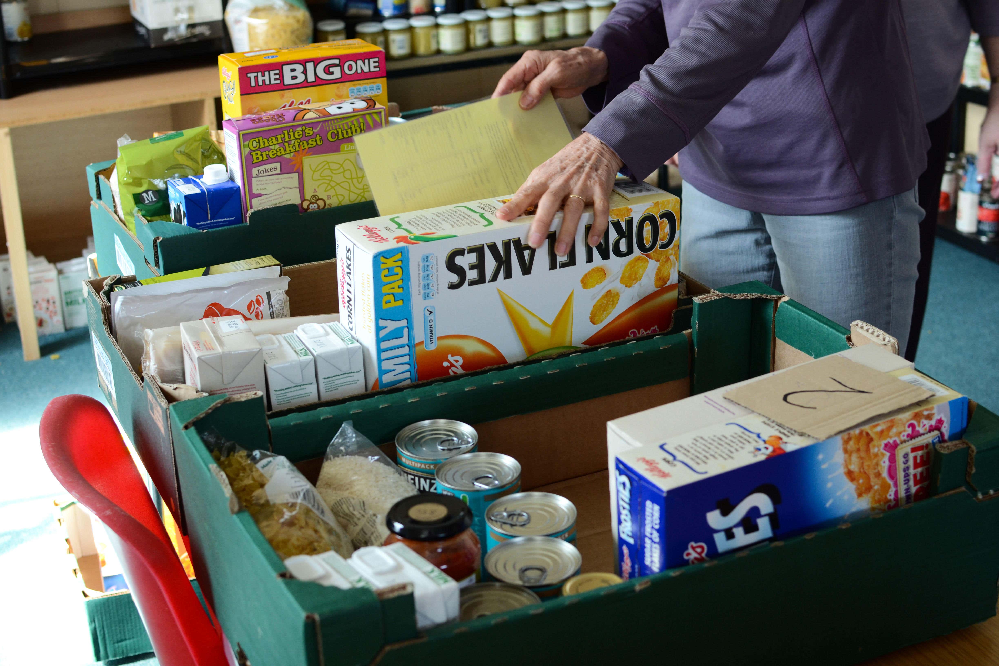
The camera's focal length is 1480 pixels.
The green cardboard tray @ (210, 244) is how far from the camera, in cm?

194.0 cm

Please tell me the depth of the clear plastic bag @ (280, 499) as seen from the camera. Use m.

1.399 m

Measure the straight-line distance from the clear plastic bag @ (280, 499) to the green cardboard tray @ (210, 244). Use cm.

63.1 cm

